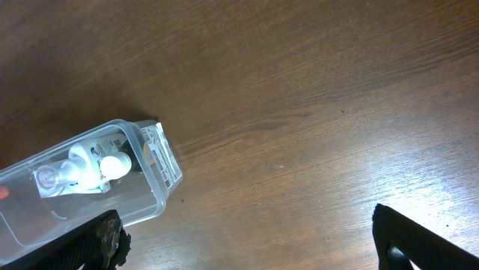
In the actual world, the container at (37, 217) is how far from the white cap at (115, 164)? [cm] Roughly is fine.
About 34 centimeters, straight-line.

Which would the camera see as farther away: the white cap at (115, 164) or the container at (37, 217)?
The container is further.

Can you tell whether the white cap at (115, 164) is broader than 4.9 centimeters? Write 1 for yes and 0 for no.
0

